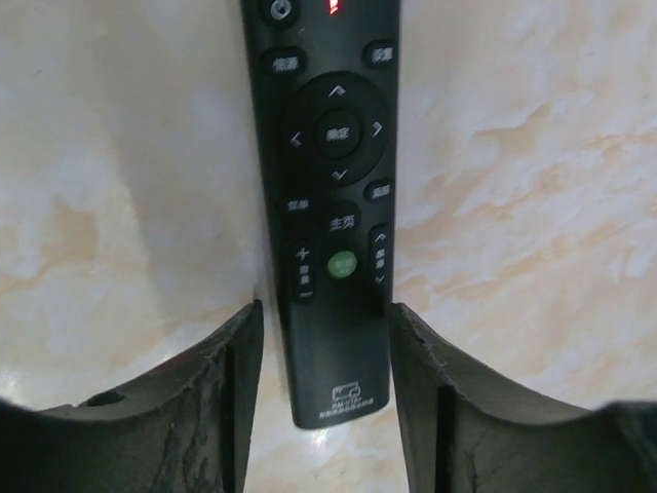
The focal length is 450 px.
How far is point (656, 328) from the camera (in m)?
0.226
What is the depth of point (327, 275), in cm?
13.6
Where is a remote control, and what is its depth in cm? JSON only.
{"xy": [320, 41], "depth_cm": 10.4}
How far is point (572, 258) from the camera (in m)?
0.183
